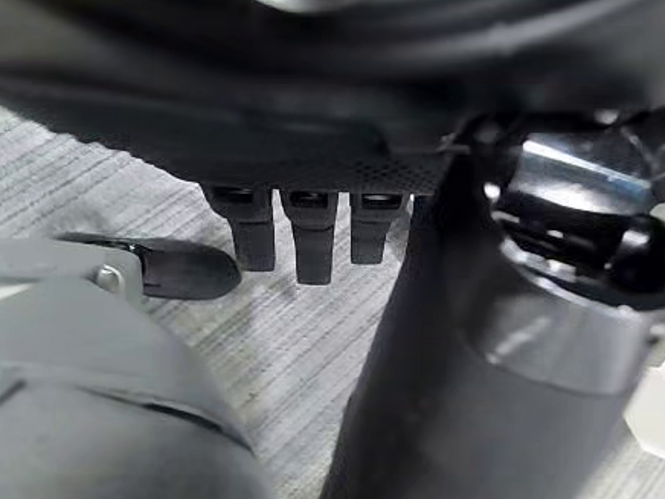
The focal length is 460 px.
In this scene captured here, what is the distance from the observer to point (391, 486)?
0.069 m

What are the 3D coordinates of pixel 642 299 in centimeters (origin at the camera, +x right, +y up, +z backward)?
(3.5, -0.6, -4.9)

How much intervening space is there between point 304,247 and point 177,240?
1.224 feet

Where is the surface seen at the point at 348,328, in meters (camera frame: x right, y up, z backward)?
(0.024, -0.116, -0.670)

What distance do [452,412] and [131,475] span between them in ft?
0.248

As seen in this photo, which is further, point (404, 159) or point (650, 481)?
point (650, 481)

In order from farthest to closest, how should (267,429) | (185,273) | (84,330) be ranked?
(267,429), (185,273), (84,330)

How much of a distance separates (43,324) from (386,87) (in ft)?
0.568

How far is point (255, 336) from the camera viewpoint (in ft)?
2.063

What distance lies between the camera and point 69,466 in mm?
95

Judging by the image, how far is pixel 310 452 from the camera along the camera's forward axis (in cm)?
65.9

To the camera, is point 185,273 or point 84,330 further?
point 185,273

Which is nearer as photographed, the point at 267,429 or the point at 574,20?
the point at 574,20

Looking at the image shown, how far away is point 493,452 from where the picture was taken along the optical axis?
0.191 feet

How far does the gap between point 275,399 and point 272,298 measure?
0.464ft

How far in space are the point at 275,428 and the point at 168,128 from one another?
637 mm

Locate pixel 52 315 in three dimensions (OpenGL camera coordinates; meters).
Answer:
(-0.109, -0.026, -0.190)

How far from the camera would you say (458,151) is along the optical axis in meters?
0.061

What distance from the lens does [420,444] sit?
63mm

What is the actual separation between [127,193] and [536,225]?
1.943ft

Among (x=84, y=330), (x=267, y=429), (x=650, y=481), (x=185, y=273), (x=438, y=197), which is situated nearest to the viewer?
(x=438, y=197)

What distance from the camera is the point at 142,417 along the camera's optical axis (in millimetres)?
118

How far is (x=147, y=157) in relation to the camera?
0.272 feet
